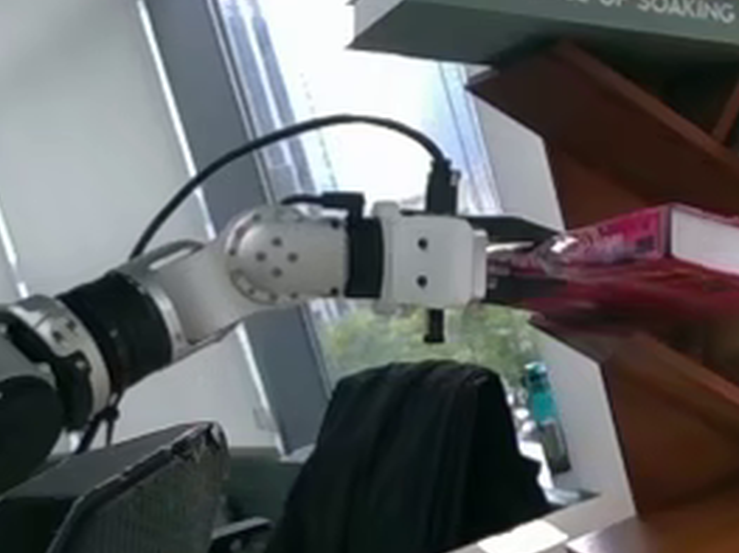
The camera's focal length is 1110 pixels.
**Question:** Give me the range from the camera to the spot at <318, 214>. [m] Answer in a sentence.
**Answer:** It's 0.634 m away.

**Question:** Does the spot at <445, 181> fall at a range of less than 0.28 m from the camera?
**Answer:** No

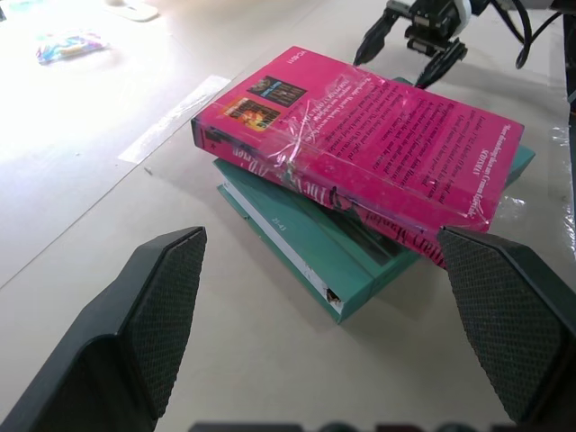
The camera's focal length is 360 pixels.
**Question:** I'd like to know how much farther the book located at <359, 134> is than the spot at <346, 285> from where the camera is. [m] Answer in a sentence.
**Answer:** The book located at <359, 134> sits 0.054 m further back.

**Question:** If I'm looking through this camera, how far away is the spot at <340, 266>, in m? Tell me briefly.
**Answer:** 0.229 m, roughly.

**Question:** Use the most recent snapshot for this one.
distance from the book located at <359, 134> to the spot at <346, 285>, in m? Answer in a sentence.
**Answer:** I'd say 0.122 m.

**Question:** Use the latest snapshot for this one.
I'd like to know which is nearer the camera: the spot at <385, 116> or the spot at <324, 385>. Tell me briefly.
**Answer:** Should be the spot at <324, 385>.

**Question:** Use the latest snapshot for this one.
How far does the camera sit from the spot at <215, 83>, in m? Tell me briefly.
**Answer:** Estimated at 0.401 m.

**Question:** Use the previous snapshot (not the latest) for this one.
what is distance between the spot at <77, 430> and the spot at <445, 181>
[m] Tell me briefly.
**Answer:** Best guess: 0.250 m.

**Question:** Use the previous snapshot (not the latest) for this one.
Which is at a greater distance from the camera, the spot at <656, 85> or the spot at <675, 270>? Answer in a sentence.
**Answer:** It would be the spot at <656, 85>.

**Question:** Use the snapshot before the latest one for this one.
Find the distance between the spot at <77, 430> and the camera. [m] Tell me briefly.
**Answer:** Roughly 0.549 m from the viewpoint.

